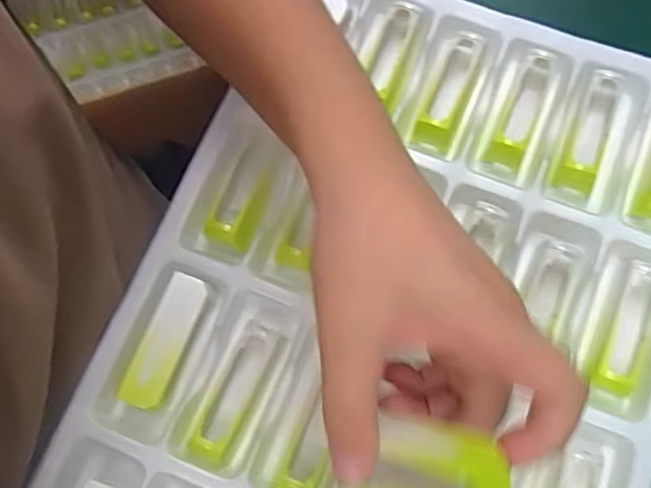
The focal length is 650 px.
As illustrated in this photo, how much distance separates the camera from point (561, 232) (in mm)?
395

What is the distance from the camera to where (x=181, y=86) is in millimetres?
758

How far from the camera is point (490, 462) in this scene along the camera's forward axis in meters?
0.232

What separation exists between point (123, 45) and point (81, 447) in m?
1.090

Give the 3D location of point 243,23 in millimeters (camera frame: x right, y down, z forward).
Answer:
(-39, -107, 317)

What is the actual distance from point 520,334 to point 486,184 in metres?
0.183

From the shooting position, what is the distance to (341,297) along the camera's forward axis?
250mm

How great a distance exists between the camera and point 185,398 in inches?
15.10

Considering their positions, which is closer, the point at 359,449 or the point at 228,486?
the point at 359,449

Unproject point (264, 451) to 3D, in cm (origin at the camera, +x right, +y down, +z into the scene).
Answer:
(-3.5, 12.1, 38.1)

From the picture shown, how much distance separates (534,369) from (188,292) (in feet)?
0.722

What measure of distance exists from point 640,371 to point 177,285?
270mm

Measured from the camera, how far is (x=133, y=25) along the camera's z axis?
4.250ft

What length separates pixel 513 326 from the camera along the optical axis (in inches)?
9.24

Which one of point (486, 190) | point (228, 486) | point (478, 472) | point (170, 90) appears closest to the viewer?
point (478, 472)

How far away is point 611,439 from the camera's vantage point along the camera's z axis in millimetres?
363

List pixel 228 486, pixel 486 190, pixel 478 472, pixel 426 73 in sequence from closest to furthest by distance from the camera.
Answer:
1. pixel 478 472
2. pixel 228 486
3. pixel 486 190
4. pixel 426 73

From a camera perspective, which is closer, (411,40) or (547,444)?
(547,444)

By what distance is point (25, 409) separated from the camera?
33.6 cm

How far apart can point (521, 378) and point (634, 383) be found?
0.156 m

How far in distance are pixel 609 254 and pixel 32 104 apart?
320 mm

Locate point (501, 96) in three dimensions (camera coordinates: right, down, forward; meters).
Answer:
(0.119, -0.100, 0.434)

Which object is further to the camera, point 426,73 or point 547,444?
point 426,73
